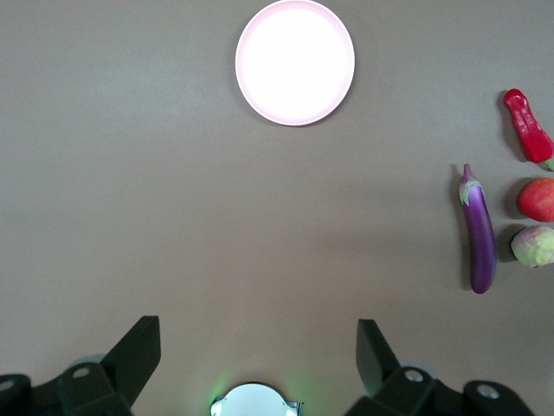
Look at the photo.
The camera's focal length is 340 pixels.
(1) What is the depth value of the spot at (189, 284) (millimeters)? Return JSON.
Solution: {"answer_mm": 669}
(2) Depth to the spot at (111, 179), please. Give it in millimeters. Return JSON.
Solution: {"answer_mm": 629}
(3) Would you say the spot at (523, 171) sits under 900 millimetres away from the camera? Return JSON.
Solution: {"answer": true}
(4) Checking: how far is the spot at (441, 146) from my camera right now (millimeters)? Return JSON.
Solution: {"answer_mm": 600}
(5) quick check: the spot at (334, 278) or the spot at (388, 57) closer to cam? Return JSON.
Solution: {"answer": "spot at (388, 57)"}
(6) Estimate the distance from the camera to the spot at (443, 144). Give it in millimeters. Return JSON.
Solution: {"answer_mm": 599}
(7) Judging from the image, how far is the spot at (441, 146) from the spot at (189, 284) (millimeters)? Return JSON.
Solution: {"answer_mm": 544}
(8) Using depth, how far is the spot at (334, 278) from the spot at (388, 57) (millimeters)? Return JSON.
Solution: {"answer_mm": 411}
